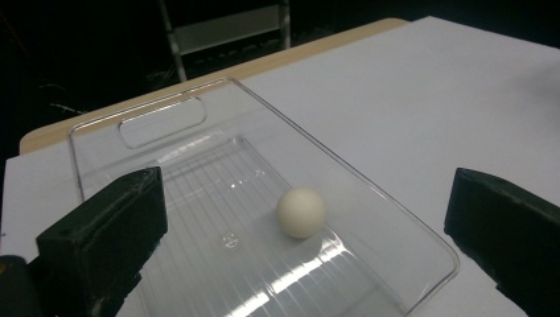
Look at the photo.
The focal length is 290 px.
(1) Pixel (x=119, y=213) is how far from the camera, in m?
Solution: About 0.062 m.
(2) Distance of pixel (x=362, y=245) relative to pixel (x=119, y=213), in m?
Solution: About 0.213 m.
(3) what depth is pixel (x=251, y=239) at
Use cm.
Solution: About 24.5 cm.
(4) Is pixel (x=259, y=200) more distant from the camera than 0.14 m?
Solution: Yes.
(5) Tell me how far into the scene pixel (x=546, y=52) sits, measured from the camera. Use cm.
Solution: About 48.6 cm.
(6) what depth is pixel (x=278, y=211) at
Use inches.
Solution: About 9.1 in.
